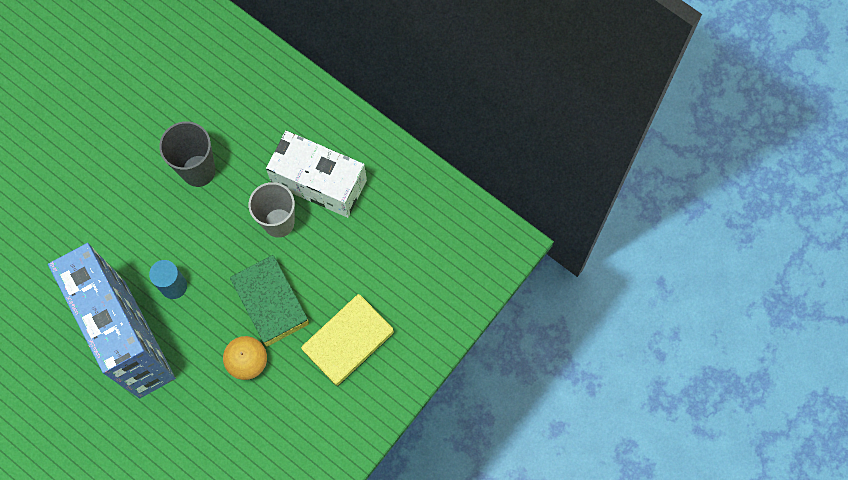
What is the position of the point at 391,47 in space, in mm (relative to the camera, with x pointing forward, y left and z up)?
(2286, 59, 350)

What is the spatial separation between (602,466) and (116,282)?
1222 mm

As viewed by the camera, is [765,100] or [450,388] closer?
[450,388]

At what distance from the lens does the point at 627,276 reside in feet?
8.79

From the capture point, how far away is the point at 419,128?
257.2 centimetres

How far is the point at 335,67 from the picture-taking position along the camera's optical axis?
2.62 meters

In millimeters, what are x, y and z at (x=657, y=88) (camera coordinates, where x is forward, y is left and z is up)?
(1703, -317, 205)

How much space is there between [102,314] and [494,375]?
1.16 m

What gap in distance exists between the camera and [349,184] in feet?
5.96

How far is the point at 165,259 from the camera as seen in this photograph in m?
1.86

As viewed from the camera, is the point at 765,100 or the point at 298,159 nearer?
the point at 298,159

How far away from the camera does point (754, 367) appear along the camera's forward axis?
8.612ft

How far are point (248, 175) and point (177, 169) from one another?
0.455ft

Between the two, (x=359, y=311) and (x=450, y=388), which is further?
(x=450, y=388)

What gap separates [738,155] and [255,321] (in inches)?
53.78

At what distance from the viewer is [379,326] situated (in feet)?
5.92

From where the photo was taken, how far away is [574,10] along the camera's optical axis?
1.68 m
